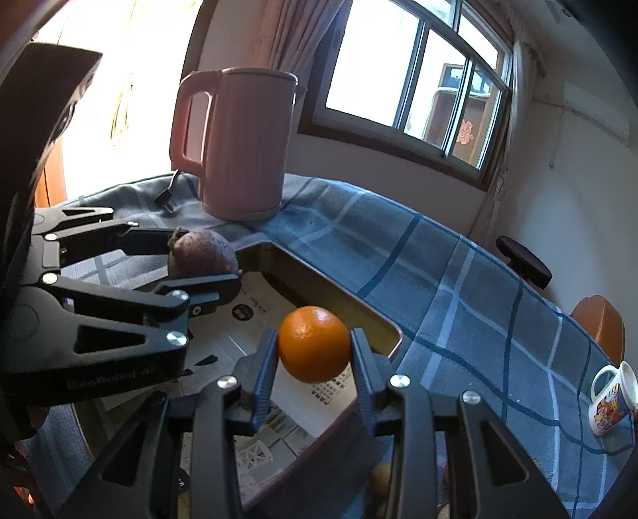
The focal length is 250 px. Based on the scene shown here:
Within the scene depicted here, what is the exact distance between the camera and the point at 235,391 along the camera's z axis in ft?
0.240

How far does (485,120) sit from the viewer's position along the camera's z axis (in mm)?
1429

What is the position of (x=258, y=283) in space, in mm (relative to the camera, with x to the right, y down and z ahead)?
(-53, 10, 237)

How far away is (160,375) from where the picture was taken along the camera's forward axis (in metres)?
0.068

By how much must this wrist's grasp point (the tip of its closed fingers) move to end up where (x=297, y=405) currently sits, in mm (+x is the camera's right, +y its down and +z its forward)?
(-10, 52, 18)

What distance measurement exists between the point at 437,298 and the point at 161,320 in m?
0.290

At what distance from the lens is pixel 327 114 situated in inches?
39.51

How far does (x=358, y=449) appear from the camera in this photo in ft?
0.417

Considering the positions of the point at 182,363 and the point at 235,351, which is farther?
the point at 235,351

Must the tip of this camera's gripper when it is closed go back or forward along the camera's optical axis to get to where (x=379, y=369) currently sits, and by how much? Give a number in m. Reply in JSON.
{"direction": "back", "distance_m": 0.044}

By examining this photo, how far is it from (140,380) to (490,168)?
8.209 feet

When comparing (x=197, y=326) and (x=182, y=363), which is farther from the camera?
(x=197, y=326)

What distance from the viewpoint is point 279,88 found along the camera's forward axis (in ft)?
0.842

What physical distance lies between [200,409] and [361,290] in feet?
0.743

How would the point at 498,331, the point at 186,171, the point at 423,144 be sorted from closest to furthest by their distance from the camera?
the point at 498,331 → the point at 186,171 → the point at 423,144

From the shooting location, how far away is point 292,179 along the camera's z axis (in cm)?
45.7

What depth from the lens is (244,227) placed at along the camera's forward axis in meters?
0.325

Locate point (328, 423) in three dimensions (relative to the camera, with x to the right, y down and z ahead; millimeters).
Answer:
(11, 99, 140)

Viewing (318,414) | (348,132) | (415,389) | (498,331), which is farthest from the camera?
(348,132)

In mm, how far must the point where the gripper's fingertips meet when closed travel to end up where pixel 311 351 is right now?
28

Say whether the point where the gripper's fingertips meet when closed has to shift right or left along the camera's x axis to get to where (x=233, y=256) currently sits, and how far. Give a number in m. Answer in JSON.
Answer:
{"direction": "left", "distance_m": 0.050}

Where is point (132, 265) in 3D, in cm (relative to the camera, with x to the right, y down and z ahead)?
(-19.0, -0.8, 20.9)

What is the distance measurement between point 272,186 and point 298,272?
191 mm

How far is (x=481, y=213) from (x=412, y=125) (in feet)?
3.981

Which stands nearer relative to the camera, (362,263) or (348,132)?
(362,263)

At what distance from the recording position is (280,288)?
237 millimetres

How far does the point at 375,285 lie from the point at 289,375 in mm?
162
